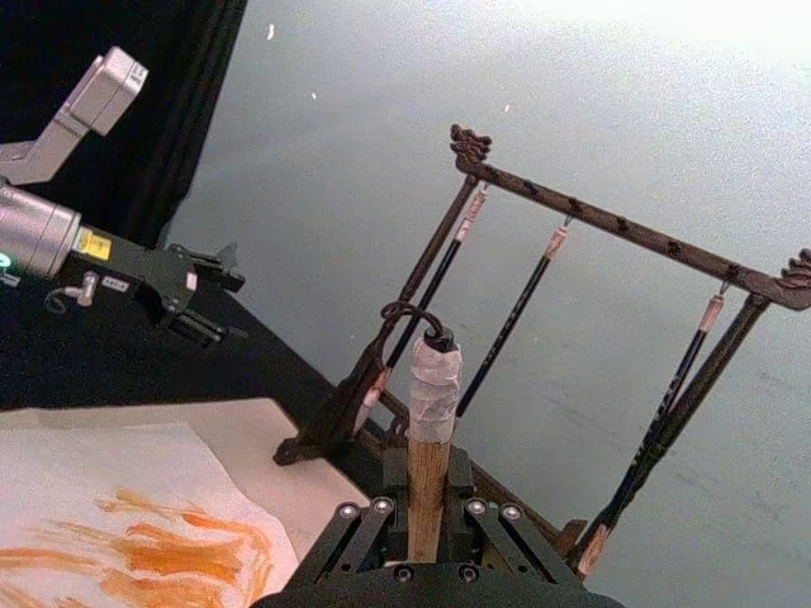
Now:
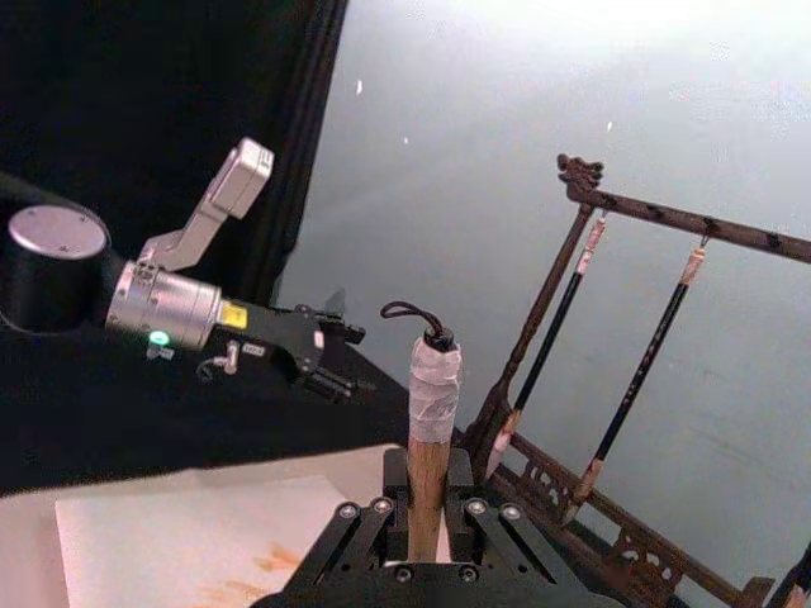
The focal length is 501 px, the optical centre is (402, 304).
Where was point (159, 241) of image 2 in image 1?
[4, 149]
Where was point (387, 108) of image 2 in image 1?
[297, 59]
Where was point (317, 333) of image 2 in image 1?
[190, 275]
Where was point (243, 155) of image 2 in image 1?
[110, 63]
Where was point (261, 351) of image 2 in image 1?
[124, 286]
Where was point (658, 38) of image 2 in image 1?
[558, 31]
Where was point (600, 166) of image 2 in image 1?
[488, 140]
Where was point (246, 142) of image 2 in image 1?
[115, 51]
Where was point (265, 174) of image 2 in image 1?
[135, 89]
